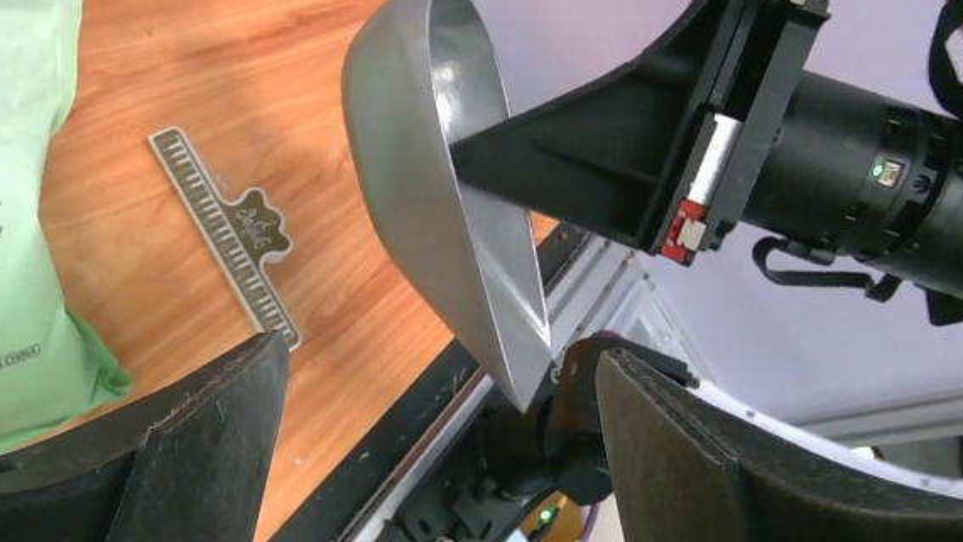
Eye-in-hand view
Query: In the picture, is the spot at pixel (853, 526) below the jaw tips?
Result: yes
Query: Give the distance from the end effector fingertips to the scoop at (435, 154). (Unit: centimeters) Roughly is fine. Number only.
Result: 6
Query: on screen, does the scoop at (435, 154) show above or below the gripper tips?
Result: above
